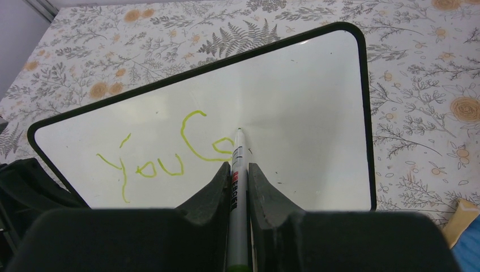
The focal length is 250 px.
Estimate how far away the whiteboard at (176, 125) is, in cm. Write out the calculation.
Actual span ≈ 30.6 cm
Edges: (29, 134), (369, 115)
Span in the image = √((369 − 29)² + (134 − 115)²) = 341 px
Distance = focal length × actual span / span in the image = 250 × 30.6 / 341 = 22.4 cm
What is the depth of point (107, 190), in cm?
25.1
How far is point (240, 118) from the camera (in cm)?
21.7
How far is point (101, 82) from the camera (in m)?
0.487
